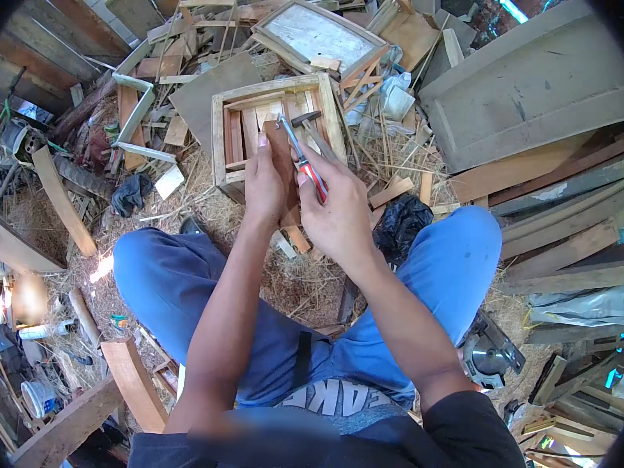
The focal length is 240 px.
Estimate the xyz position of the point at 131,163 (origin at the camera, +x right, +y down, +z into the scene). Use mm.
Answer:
(-732, -293, 744)

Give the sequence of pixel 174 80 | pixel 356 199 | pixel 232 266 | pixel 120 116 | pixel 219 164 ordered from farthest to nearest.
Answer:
pixel 120 116 > pixel 174 80 > pixel 219 164 > pixel 232 266 > pixel 356 199

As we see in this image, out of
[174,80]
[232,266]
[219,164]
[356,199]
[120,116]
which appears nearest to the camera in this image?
[356,199]

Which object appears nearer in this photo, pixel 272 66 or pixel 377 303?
pixel 377 303

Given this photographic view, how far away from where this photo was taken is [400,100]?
0.727 meters

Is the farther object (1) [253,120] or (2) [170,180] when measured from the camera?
(2) [170,180]

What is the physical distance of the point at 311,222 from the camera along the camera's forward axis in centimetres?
26.0

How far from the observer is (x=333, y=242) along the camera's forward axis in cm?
25.5

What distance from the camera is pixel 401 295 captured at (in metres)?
0.270

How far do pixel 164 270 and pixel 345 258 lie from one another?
239 mm

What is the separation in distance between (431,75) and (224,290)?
1029 millimetres

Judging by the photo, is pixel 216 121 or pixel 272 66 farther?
pixel 272 66

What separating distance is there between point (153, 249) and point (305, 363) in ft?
1.079

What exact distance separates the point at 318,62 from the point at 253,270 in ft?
1.875

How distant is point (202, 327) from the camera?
0.275 meters

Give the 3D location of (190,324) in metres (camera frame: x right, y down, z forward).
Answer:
(-0.174, 0.129, 0.297)

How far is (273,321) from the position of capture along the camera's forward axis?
44.9 centimetres

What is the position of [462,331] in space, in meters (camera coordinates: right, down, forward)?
(0.250, 0.159, 0.318)

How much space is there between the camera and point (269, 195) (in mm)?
288

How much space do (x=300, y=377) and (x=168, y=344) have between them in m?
0.237

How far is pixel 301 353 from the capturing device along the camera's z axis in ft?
1.384

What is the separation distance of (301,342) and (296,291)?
0.294 meters

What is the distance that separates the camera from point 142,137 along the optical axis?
2.466 feet
